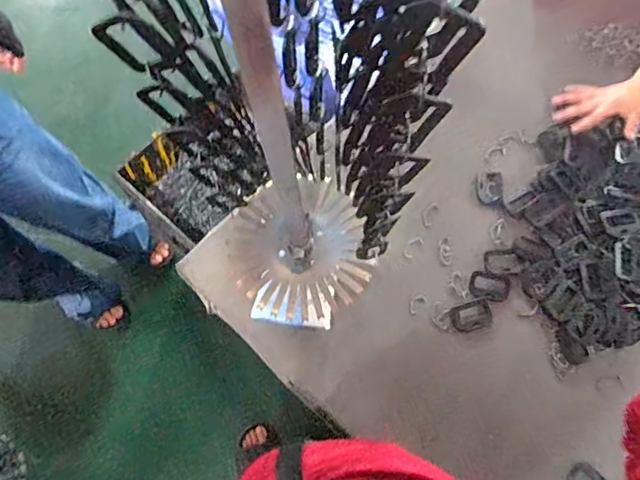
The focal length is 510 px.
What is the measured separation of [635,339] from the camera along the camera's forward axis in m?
0.748

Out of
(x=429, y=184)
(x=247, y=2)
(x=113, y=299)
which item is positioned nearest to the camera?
(x=247, y=2)

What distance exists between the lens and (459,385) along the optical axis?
0.746 metres

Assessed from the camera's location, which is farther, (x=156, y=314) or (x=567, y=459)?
(x=156, y=314)

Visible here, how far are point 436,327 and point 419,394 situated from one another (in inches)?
3.96

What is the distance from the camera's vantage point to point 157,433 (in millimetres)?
1446

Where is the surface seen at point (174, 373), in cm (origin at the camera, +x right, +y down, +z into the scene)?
(-42.1, 38.6, 148.4)

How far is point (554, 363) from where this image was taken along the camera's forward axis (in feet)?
2.450

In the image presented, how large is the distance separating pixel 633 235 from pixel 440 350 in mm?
357

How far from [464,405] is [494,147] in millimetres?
432

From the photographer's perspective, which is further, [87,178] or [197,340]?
[197,340]

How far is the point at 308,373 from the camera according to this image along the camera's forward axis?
29.63 inches

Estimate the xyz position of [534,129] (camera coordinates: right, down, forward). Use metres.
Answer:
(0.372, -0.191, 0.893)

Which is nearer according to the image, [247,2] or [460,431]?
[247,2]

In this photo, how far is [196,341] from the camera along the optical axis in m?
1.502

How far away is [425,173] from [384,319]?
0.837 ft

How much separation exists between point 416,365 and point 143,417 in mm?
1003

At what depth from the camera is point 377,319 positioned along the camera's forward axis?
30.40 inches

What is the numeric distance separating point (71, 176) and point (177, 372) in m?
0.701

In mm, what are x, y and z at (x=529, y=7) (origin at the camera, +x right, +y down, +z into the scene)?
(403, -447, 991)

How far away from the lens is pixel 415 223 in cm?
82.9

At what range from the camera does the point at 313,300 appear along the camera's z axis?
713 millimetres

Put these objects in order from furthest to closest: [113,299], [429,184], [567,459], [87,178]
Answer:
[113,299] > [87,178] > [429,184] > [567,459]
